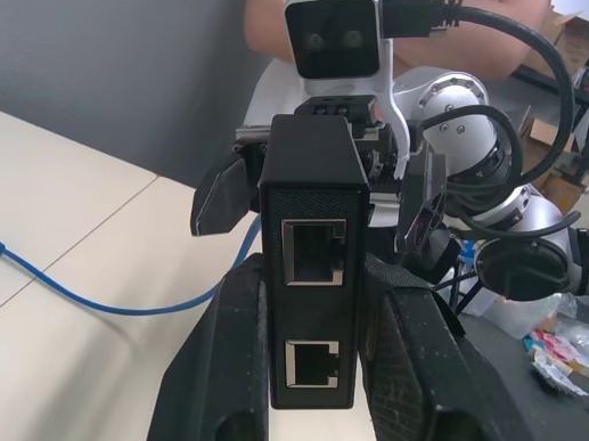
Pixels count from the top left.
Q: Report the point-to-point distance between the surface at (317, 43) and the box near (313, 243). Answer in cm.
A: 14.0 cm
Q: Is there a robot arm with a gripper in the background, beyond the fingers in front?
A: Yes, there is.
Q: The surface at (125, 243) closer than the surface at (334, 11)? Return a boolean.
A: false
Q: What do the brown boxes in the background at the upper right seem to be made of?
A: They seem to be made of cardboard.
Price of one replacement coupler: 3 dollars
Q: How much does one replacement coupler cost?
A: One replacement coupler costs 3 dollars.
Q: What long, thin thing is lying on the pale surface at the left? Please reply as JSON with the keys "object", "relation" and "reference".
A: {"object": "blue cable", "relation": "on", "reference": "pale surface"}
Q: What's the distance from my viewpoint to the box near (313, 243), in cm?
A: 8.5 cm
